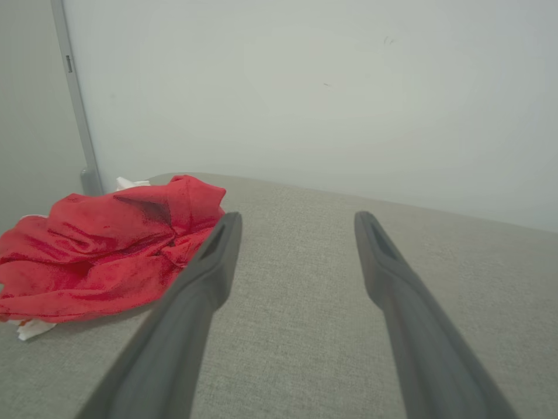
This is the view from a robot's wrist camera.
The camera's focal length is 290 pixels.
How much further from the lens than the spot at (388, 302) is the spot at (55, 192)?
A) 0.381m
B) 0.671m
B
Guess how far the spot at (377, 69) is from the lens.
A) 0.264m
B) 1.068m
C) 0.531m
C
Camera-to-spot at (341, 291) range?
A) 0.478m
B) 0.095m
C) 0.279m
D) 0.163m
C
The spot at (266, 105) closer than 0.3m to the lens?
A) No
B) Yes
A
